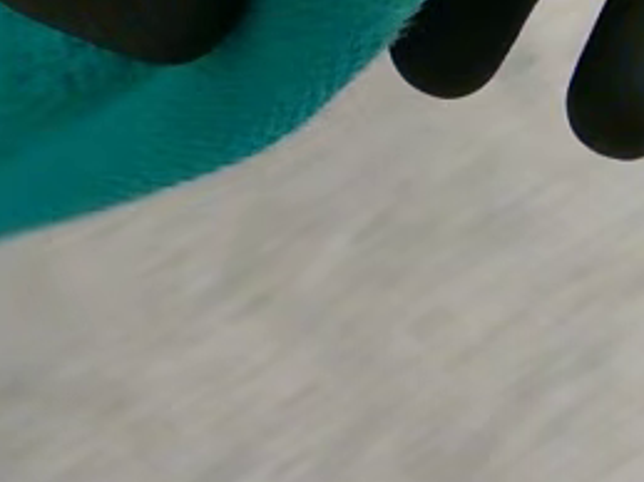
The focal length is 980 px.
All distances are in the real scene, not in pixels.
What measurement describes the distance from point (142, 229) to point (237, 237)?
47 millimetres

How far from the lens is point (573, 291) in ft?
1.69

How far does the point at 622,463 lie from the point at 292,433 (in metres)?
0.17

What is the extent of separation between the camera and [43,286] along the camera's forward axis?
19.11 inches

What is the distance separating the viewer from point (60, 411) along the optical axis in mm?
484

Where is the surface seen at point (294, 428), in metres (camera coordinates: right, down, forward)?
(-0.014, 0.091, 0.498)

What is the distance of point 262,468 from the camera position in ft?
1.63

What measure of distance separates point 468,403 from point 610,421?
0.08 meters

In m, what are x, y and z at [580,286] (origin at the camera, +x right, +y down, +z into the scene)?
(0.134, 0.023, 0.514)

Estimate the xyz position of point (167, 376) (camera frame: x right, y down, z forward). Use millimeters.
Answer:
(-75, 65, 489)

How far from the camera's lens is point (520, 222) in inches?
19.97

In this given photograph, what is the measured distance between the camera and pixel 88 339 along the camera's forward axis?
19.13 inches

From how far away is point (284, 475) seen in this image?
0.50 m

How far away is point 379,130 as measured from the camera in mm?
494

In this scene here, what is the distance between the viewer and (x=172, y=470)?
49.0 centimetres
